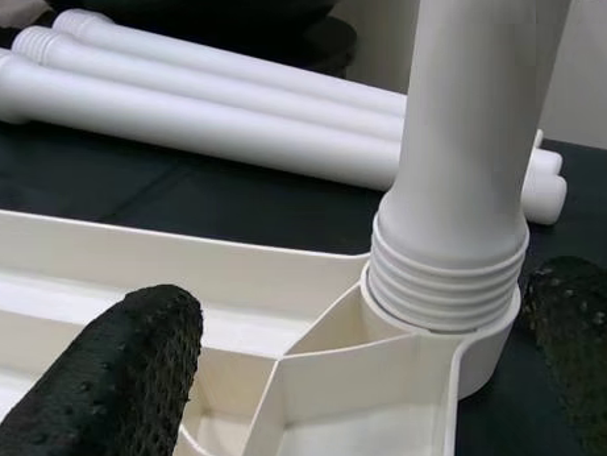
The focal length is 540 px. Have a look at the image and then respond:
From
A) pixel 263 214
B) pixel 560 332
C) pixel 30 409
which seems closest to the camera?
pixel 30 409

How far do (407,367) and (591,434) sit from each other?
96 mm

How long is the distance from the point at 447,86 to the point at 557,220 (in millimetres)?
197

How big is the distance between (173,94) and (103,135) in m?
0.06

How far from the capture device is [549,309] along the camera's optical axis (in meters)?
0.09

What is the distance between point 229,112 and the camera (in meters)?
0.32

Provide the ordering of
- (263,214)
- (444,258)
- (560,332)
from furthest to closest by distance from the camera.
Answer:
(263,214) → (444,258) → (560,332)

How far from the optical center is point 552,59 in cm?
13.5

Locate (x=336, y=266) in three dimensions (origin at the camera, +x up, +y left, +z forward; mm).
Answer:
(-14, -12, 198)

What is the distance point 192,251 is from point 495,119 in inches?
4.96

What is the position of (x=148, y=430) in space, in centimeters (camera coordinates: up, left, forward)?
(-2.7, 2.1, 7.3)

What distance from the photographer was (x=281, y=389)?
0.535 ft

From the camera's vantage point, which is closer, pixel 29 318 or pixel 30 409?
pixel 30 409

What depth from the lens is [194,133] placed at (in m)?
0.32

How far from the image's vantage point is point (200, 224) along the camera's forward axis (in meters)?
0.28

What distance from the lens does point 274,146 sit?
30.8 centimetres

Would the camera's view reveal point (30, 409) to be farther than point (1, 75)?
No

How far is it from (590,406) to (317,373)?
3.86 inches

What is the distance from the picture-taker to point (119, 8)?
451 mm

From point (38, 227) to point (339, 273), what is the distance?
0.428 feet

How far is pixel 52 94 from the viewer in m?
0.35

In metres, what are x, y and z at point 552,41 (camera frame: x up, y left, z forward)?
(0.046, -0.061, 0.131)
